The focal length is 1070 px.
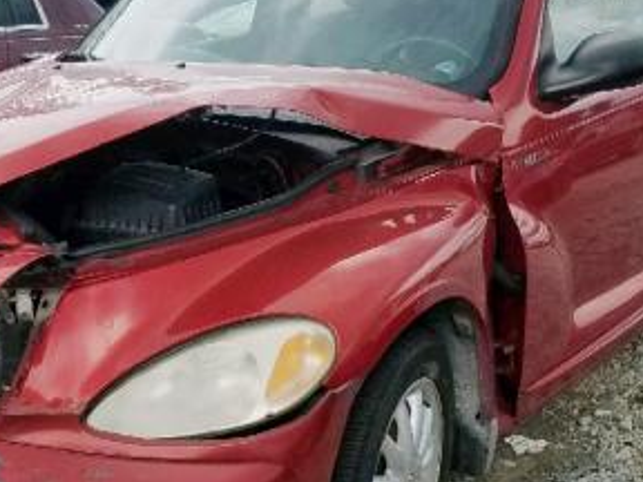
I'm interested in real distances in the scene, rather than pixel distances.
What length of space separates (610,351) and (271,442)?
1.63 metres

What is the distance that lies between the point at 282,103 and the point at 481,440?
3.18ft

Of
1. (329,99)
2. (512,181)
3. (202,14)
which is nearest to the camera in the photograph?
(329,99)

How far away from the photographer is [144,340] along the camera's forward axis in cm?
192

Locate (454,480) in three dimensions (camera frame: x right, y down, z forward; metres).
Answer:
(0.38, 0.69, 3.10)

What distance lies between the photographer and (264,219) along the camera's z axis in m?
2.13

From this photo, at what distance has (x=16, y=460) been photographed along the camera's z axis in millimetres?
1835

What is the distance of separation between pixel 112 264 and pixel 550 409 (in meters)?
2.04

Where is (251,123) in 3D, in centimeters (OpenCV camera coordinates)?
(-17, -28, 258)

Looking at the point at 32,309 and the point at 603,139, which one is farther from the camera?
the point at 603,139

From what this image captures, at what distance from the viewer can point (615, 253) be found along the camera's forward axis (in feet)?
10.4

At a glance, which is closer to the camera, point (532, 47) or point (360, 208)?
point (360, 208)

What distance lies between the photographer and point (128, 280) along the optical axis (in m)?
2.00

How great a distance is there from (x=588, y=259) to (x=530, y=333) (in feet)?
1.44

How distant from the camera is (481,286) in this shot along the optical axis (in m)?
2.46

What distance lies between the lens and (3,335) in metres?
2.00

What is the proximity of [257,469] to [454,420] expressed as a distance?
0.75 metres

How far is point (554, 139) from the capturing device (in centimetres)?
278

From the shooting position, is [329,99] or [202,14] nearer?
[329,99]

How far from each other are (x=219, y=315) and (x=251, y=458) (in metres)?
0.26

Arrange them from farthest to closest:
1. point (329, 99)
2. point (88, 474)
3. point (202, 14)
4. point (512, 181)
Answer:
point (202, 14) > point (512, 181) > point (329, 99) > point (88, 474)

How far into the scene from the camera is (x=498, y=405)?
2.71m

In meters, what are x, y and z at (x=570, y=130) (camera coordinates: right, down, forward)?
(0.65, -0.29, 2.85)
